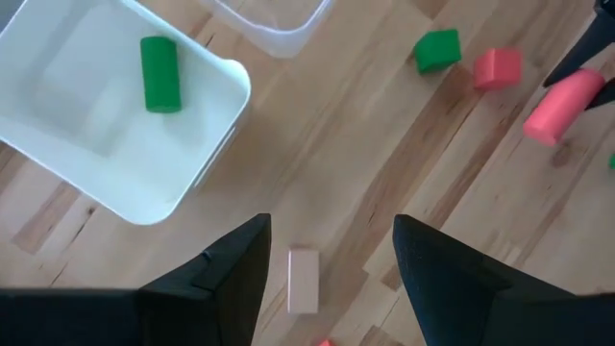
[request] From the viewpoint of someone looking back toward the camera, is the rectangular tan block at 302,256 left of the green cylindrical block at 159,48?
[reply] yes
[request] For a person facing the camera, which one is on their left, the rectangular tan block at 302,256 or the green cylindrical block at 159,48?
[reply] the rectangular tan block
